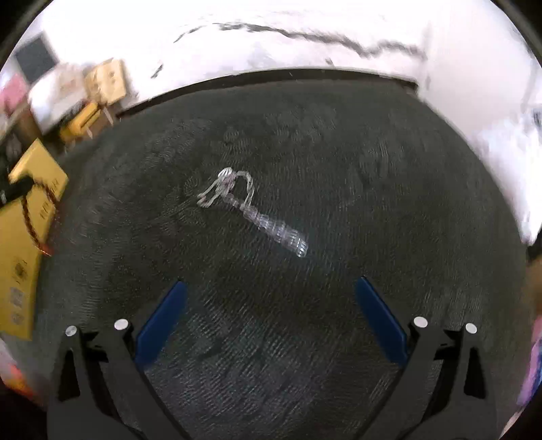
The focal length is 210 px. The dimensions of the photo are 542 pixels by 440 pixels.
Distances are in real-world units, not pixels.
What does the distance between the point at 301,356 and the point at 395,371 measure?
65 mm

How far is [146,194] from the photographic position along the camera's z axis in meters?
0.18

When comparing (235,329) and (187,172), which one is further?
(187,172)

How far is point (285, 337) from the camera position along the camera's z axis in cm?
11.2

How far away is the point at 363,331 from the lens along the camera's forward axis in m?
0.11

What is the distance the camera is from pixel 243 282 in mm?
133

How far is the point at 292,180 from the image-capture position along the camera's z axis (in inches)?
6.78

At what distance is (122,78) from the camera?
923mm

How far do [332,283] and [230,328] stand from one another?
72 mm

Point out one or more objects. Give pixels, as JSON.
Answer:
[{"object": "silver chain", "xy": [277, 231]}, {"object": "yellow box", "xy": [19, 217]}]

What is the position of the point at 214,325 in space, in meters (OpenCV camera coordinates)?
(-0.038, 0.068, 0.119)

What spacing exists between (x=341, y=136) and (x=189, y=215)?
6.69 inches

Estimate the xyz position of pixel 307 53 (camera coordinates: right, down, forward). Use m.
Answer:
(0.236, -1.131, 1.038)

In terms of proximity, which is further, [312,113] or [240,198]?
[312,113]

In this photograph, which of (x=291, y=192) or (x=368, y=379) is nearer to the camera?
(x=368, y=379)

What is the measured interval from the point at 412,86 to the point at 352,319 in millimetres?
1875

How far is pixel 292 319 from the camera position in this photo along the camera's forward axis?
118mm

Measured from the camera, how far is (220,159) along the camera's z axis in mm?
195
